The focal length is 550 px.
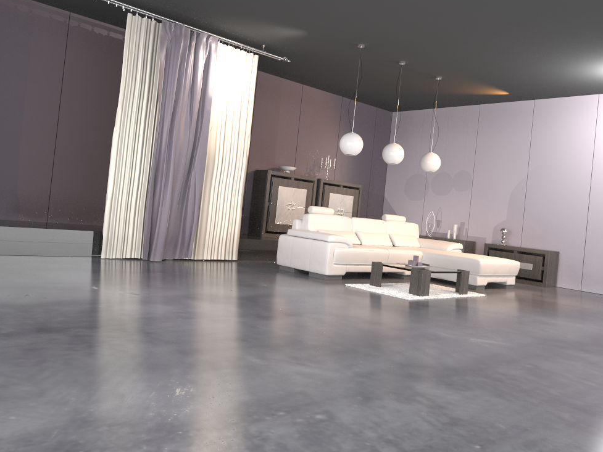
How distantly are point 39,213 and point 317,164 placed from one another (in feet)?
15.7

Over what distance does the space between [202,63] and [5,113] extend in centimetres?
242

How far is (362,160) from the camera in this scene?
1071 centimetres

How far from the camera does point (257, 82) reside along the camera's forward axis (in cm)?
888

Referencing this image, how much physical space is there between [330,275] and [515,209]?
428 centimetres

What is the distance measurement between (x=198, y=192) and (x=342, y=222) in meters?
1.98

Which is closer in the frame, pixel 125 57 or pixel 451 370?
pixel 451 370

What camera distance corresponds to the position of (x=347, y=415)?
2.14 meters

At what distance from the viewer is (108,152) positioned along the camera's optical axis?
7.37 m

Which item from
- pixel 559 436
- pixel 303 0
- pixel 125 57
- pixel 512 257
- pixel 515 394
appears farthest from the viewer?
pixel 512 257

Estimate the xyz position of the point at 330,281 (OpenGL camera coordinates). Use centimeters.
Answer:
(33, -64, -632)

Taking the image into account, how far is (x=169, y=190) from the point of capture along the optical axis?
257 inches

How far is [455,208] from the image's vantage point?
996 cm

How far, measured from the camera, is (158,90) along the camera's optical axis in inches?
250

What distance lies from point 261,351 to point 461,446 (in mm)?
1262

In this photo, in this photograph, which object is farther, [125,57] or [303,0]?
[125,57]

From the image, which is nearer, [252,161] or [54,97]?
[54,97]

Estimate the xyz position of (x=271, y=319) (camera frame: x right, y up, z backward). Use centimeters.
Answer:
(-20, -65, -382)

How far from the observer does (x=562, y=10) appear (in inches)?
208

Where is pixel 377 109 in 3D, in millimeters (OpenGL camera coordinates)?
(1524, 2342, -10874)

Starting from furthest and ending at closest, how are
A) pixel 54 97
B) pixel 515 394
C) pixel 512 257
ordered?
pixel 512 257, pixel 54 97, pixel 515 394

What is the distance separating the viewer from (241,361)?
272 centimetres

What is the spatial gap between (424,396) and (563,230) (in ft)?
23.1
